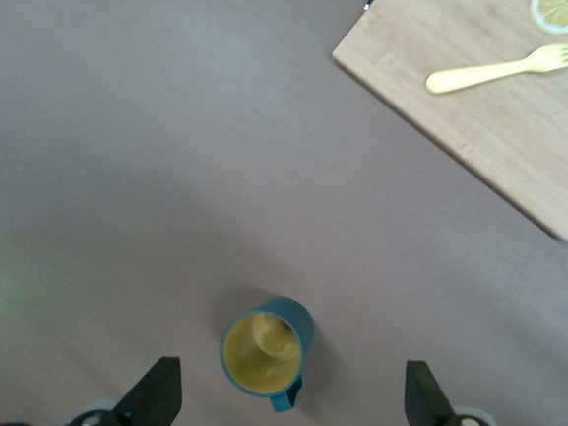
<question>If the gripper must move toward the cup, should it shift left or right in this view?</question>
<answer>Left.</answer>
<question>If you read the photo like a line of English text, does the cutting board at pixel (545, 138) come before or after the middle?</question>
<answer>After.</answer>
